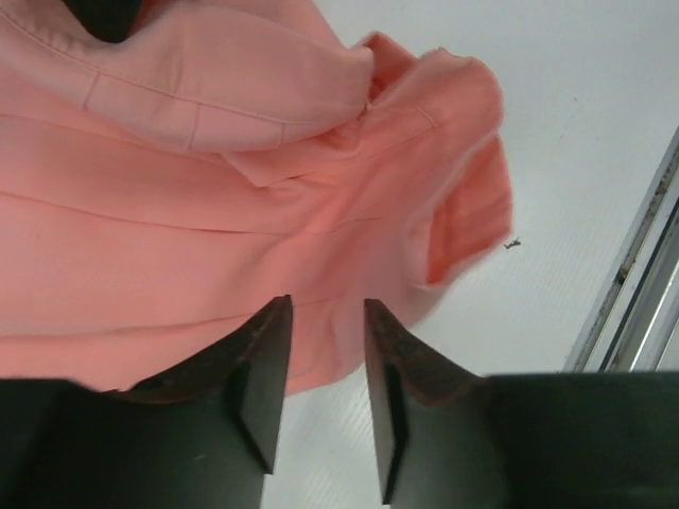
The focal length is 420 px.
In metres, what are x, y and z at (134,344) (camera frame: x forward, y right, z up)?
(0.241, -0.122, -0.049)

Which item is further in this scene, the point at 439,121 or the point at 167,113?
the point at 439,121

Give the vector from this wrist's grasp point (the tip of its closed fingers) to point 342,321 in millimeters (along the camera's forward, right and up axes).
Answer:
(101, 6, -21)

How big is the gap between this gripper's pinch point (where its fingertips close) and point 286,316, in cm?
2.1

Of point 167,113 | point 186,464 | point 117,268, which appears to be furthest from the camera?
point 117,268

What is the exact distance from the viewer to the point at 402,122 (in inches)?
9.81

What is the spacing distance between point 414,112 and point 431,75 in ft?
0.072

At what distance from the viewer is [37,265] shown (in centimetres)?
23.7

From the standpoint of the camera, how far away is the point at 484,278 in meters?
0.273

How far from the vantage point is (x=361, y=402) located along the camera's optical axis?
256 mm

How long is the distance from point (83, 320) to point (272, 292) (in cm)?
11.0

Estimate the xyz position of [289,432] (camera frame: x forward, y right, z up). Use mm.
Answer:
(249, -32, -103)

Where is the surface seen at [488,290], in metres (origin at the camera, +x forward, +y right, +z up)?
(0.272, 0.096, -0.019)

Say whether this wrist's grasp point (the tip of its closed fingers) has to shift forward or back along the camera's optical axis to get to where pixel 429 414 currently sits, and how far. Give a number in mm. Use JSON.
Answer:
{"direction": "back", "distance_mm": 107}

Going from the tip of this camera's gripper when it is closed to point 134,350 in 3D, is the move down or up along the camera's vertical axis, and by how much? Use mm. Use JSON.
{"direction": "down", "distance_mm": 36}

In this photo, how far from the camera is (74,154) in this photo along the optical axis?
244 millimetres

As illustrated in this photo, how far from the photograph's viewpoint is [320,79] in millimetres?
223

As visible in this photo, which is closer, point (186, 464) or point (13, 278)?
point (186, 464)

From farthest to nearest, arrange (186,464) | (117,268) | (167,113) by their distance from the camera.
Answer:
1. (117,268)
2. (167,113)
3. (186,464)

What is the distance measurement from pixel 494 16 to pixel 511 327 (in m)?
0.216

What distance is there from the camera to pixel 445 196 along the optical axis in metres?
0.258

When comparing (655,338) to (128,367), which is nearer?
(128,367)

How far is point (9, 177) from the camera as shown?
239 mm

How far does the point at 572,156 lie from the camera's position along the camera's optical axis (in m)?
0.288

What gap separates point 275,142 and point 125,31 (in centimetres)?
8.2

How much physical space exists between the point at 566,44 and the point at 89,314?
363mm

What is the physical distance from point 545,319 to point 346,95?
19.3cm
